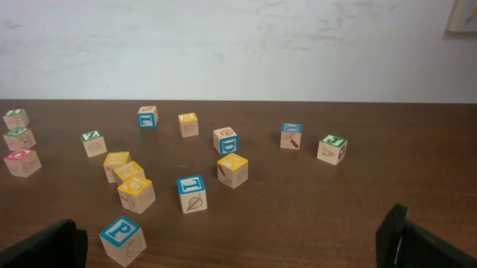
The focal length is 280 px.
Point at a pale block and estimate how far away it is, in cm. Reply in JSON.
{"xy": [121, 238], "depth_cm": 27.0}
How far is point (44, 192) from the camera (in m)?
0.383
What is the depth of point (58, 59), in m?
0.636
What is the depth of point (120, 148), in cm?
47.1
